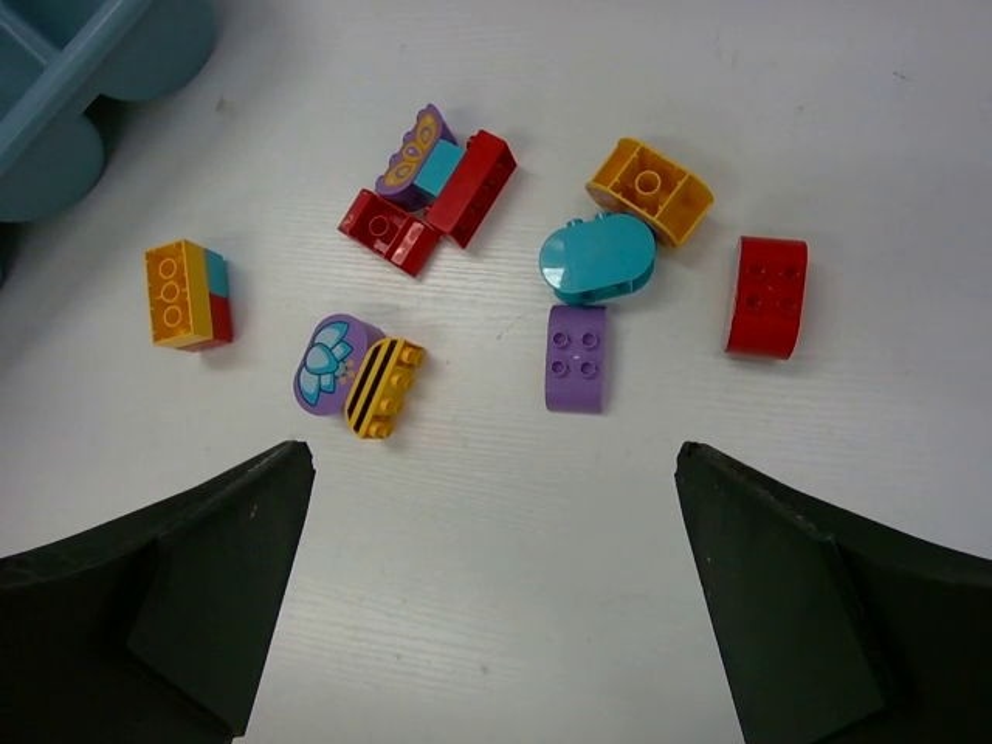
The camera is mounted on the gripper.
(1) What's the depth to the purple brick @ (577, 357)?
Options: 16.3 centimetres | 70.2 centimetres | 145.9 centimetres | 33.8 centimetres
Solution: 33.8 centimetres
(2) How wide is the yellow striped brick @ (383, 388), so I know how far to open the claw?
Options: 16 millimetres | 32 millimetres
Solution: 32 millimetres
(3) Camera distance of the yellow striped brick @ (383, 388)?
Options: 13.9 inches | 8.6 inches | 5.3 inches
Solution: 13.9 inches
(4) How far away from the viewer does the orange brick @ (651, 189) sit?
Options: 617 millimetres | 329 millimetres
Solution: 329 millimetres
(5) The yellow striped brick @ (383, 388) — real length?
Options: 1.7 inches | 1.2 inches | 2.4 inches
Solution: 2.4 inches
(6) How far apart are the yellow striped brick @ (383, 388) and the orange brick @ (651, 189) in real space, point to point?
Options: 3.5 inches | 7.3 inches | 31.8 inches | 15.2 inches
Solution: 7.3 inches
